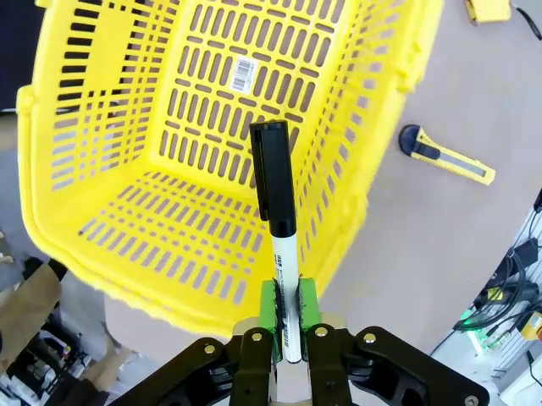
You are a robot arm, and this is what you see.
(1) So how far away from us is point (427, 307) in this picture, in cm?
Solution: 41.6 cm
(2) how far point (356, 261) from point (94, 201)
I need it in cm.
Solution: 33.1 cm
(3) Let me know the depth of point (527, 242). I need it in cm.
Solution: 49.2 cm
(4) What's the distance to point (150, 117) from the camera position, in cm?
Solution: 34.4 cm
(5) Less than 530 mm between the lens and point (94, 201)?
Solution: Yes
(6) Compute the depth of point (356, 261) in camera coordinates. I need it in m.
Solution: 0.400 m
